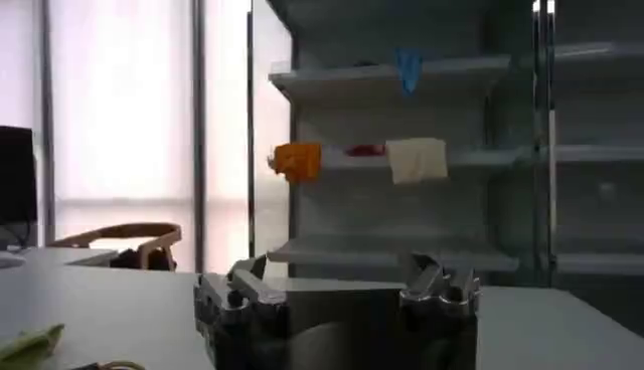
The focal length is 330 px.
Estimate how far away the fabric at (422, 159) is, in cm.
114.3
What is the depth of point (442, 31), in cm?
153.5
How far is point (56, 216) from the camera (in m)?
2.344
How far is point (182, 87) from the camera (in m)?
2.083
